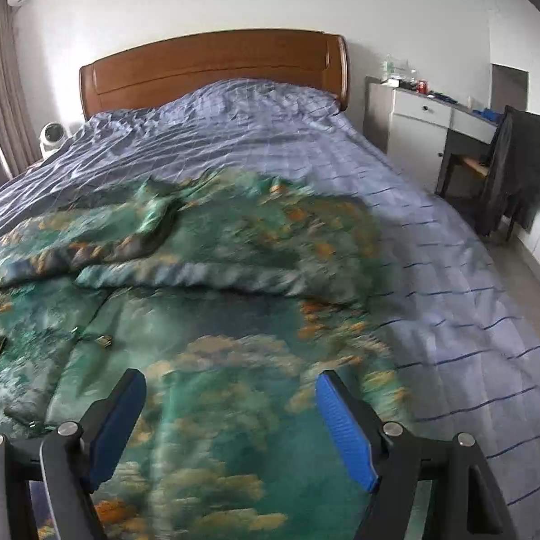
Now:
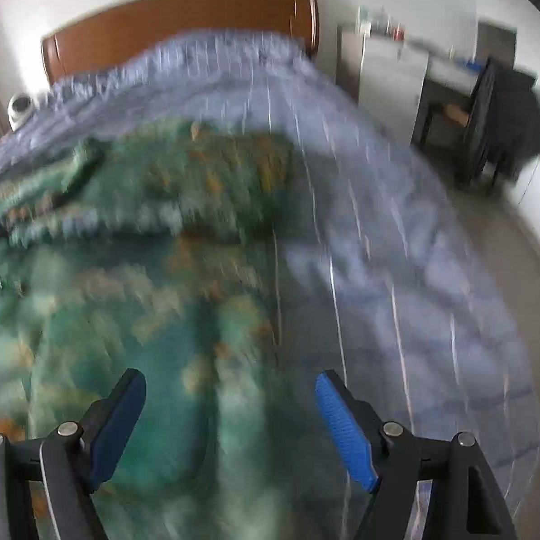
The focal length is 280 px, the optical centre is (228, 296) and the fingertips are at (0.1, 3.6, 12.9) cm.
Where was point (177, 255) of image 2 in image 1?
[302, 319]
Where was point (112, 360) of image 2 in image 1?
[265, 435]
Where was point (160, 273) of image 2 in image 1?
[293, 338]
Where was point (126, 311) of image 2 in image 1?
[274, 381]
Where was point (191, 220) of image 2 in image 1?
[306, 283]
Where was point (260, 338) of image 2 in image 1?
[405, 403]
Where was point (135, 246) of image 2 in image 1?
[247, 304]
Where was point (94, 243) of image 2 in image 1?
[195, 294]
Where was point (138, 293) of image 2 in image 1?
[278, 359]
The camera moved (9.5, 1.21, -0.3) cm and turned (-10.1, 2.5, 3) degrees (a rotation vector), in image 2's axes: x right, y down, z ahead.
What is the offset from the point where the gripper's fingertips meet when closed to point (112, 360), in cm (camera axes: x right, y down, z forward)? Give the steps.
Match in image 1: (265, 435)
Lens distortion: too large to triangulate
Depth: about 17.3 cm
Right of the camera: about -7.8 cm
Down from the camera: about 4.3 cm
From the fingertips = (right, down, depth) - fingertips = (-7.8, 4.3, 17.3) - (0.1, 3.6, 12.9) = (-7.9, 0.7, 4.4) cm
Would the fingertips close on that exact spot? no
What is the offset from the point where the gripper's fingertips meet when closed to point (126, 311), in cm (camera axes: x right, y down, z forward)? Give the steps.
Match in image 1: (274, 381)
Lens distortion: small
Without the rotation = (274, 381) rotated by (10.1, -2.5, -3) degrees = (263, 327)
Parallax in x = 263 - 126 = 137 px
Pixels from centre = 263 - 228 = 35 px
Depth = (focal length * move right - pixels from centre * move ahead) / parallax = (280 * 9.5 - 35 * (-0.3)) / 137 = (2660 - (-10.5)) / 137 = 2670.5 / 137 = 19.5 cm
Right of the camera: about -7.4 cm
Down from the camera: about 1.1 cm
From the fingertips = (right, down, depth) - fingertips = (-7.4, 1.1, 19.5) - (0.1, 3.6, 12.9) = (-7.5, -2.5, 6.6) cm
Would the fingertips close on that exact spot? no
